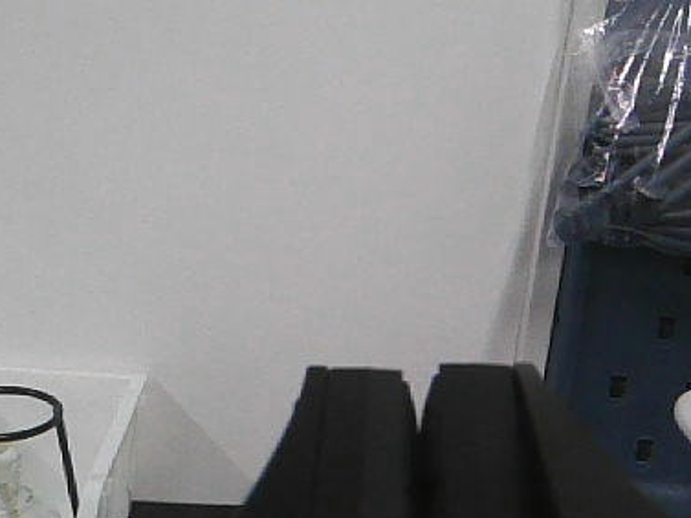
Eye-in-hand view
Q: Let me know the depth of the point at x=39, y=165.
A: Approx. 0.732 metres
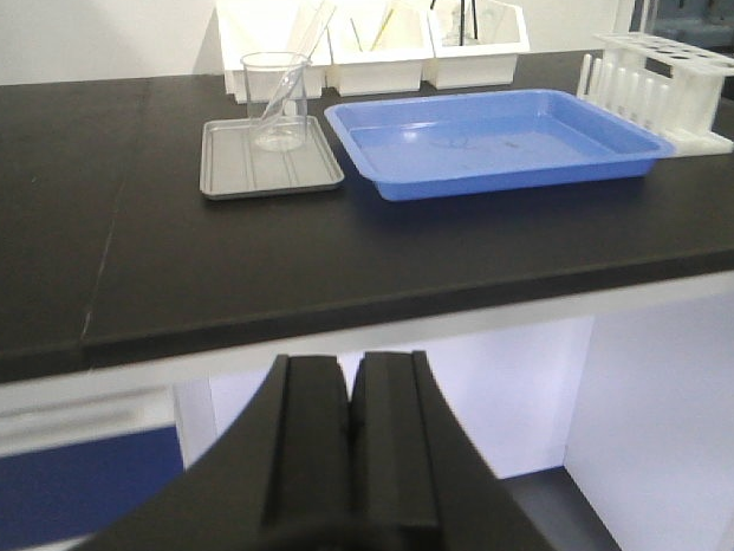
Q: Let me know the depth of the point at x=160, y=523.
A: Approx. 0.071 metres
